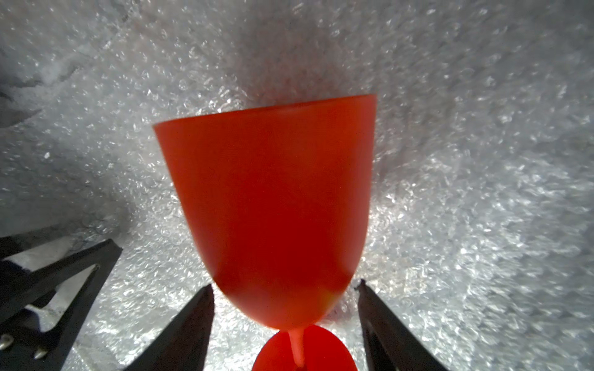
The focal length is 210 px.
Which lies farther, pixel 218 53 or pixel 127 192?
pixel 127 192

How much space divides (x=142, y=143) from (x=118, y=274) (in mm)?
134

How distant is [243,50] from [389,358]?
0.150 meters

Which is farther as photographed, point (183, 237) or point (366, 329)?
point (183, 237)

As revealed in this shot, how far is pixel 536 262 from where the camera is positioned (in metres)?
0.127

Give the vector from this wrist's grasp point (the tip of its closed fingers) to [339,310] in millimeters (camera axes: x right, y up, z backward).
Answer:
(39, -43, -70)

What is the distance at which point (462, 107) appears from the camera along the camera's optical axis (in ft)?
0.362

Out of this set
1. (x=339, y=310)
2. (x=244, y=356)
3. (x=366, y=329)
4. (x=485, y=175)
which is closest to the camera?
(x=366, y=329)

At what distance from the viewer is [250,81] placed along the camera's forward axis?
12.6cm

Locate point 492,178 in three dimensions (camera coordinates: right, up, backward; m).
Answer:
(0.115, 0.003, -0.118)

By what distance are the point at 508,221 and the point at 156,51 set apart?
9.32 inches

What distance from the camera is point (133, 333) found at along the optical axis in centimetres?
23.0

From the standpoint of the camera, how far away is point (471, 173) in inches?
4.69

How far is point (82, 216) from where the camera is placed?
19.0cm

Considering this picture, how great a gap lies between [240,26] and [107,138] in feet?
0.425

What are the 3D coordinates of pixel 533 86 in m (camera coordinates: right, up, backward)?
(0.121, 0.045, -0.103)

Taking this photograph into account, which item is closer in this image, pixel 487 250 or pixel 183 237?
pixel 487 250

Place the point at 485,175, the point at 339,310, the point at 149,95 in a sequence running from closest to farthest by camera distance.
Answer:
the point at 485,175, the point at 149,95, the point at 339,310

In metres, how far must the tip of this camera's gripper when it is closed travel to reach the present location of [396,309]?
0.105

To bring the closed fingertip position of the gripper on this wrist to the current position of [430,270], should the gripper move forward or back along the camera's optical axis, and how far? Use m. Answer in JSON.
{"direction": "forward", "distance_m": 0.046}

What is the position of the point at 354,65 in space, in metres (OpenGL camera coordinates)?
(0.035, 0.060, -0.114)

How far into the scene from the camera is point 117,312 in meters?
0.225

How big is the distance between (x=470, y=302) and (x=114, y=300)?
12.63 inches

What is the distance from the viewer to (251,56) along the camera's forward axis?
122 mm

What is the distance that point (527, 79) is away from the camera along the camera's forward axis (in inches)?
4.03

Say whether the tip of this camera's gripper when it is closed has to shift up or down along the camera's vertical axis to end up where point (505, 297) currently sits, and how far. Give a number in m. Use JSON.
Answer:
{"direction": "down", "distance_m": 0.019}

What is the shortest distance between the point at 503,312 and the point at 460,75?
5.79 inches
